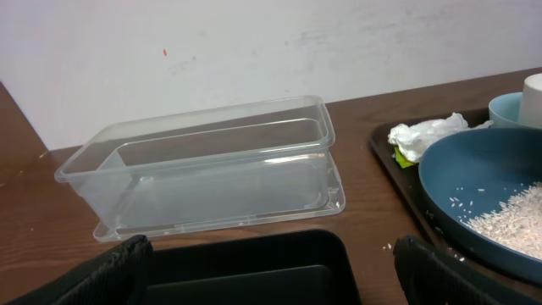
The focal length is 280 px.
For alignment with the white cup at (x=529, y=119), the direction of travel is right.
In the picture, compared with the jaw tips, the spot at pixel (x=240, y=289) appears lower.
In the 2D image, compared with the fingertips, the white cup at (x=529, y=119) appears higher.
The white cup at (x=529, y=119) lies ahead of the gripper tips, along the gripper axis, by 250 millimeters.
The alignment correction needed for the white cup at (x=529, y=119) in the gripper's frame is 317 millimeters to the right and 38 millimeters down.
